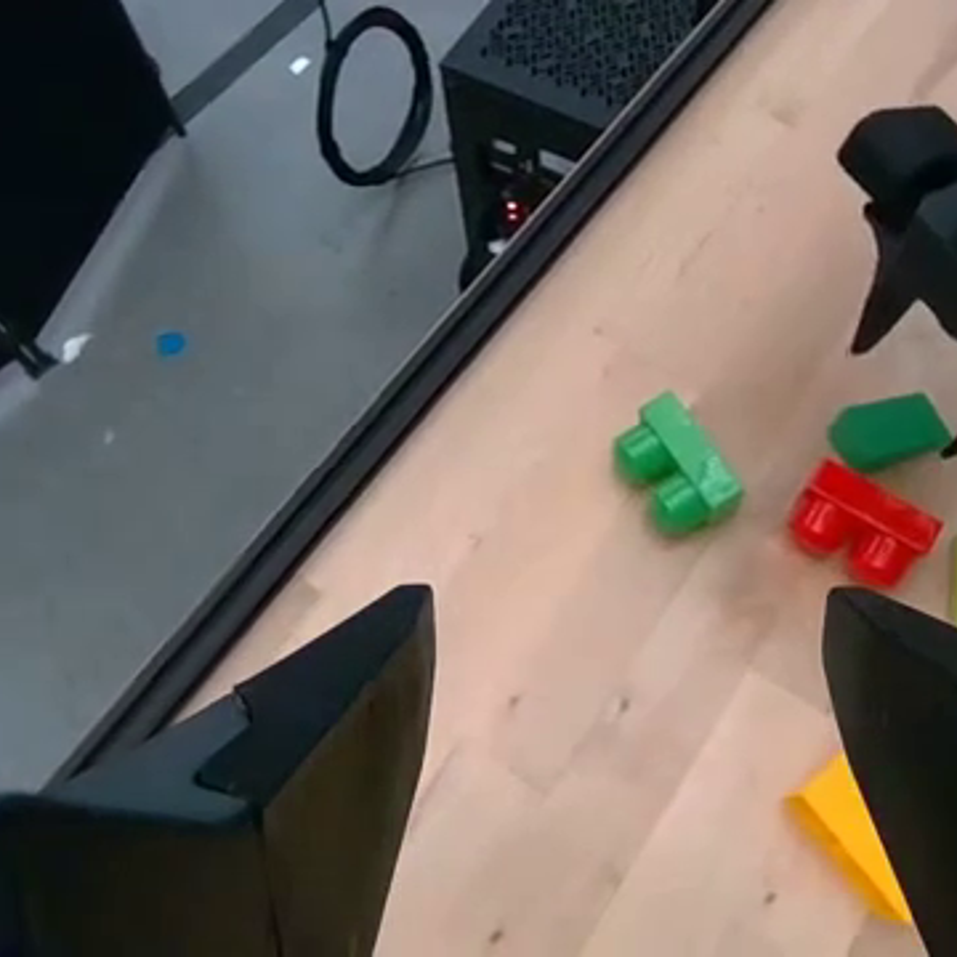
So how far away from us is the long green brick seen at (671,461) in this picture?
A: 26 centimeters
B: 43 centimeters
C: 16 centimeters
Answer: B: 43 centimeters
